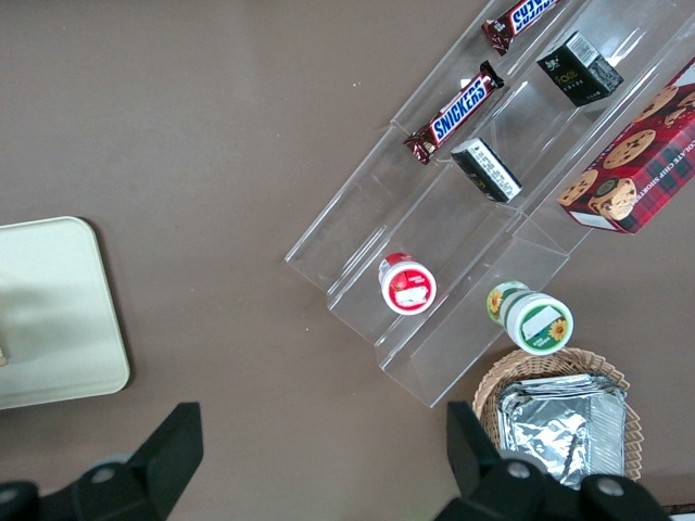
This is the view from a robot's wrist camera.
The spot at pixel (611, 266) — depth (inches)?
I'd say 24.7 in.
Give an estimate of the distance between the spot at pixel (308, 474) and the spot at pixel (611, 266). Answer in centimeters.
Around 55.1 cm, point to point.
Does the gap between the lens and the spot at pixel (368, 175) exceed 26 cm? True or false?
true
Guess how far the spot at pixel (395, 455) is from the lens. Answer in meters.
Maybe 0.670 m.
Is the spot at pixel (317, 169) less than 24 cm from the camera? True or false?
false
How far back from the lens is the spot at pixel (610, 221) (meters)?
0.373 m from the camera.
